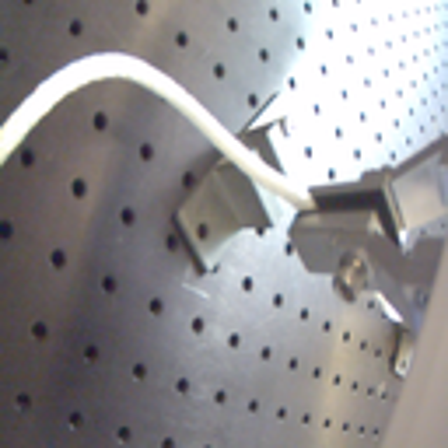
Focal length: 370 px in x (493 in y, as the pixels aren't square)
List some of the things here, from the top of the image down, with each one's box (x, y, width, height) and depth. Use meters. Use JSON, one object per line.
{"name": "gray metal bracket", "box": [175, 158, 105, 115], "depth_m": 0.192}
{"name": "gray metal bracket", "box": [392, 326, 24, 52], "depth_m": 0.300}

